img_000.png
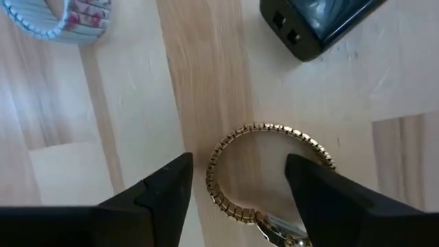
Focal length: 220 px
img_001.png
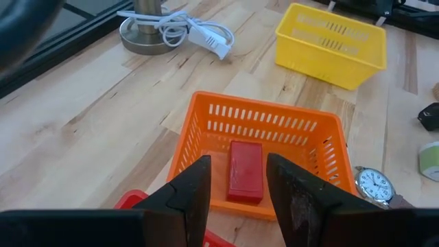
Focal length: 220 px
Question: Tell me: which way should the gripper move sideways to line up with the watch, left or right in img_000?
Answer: Left.

